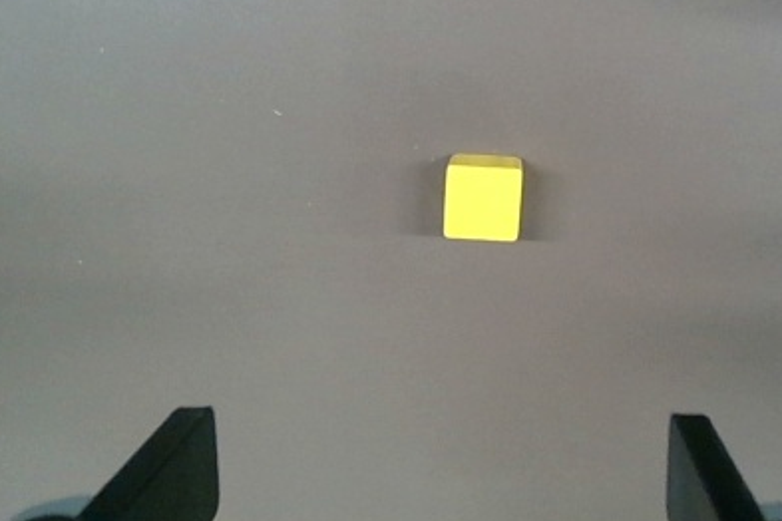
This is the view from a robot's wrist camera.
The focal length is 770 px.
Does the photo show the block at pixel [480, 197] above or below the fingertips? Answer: above
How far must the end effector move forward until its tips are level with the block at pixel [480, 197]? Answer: 0.337 m
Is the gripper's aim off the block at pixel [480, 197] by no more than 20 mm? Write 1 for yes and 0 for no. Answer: 1
